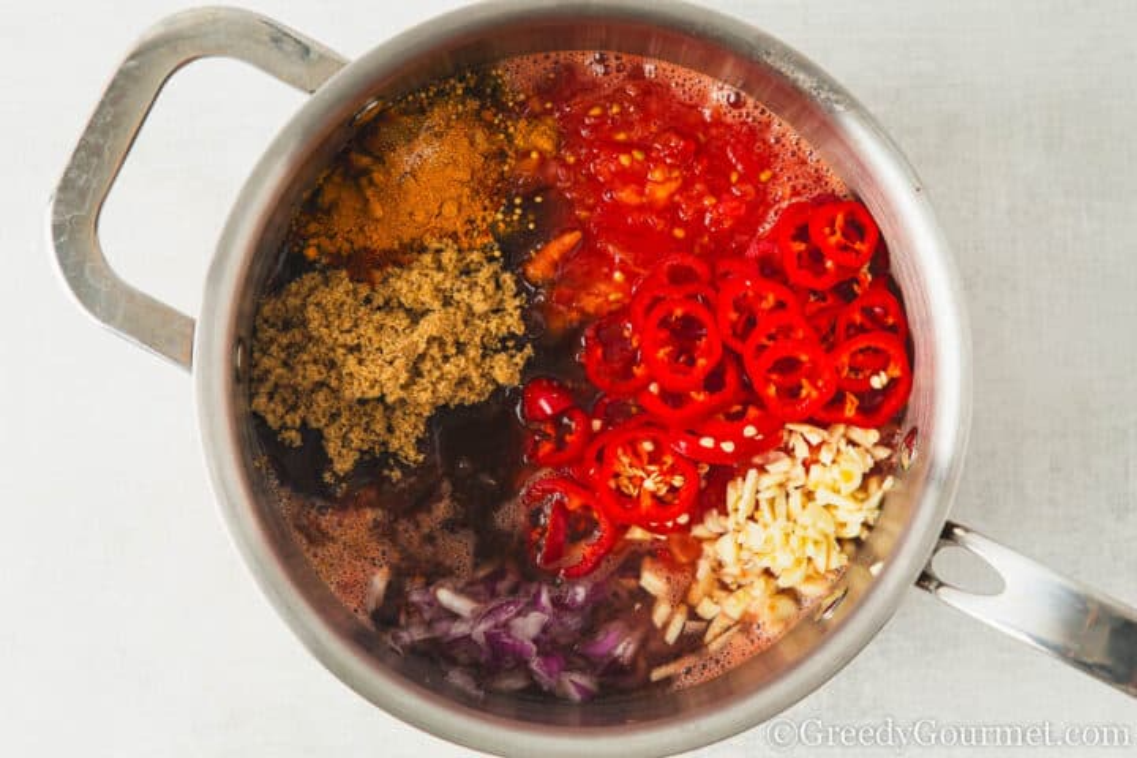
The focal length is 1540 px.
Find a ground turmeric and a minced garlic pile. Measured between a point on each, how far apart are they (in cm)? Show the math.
Ground turmeric: at (412, 179), depth ~ 40.5 cm
Minced garlic pile: at (779, 534), depth ~ 40.4 cm
Gap in the image plane ~ 13.4 cm
Depth gap = 40.5 - 40.4 = 0.1 cm
Total distance = sqrt(gap in the image plane**2 + depth gap**2) = sqrt(13.4**2 + 0.1**2) = 13.4 cm
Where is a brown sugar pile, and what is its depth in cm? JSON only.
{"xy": [387, 351], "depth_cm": 39.7}
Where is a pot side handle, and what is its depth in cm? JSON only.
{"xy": [120, 138], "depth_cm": 37.7}
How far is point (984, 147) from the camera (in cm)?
43.6
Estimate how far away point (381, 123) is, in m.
0.406
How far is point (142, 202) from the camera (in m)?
0.440
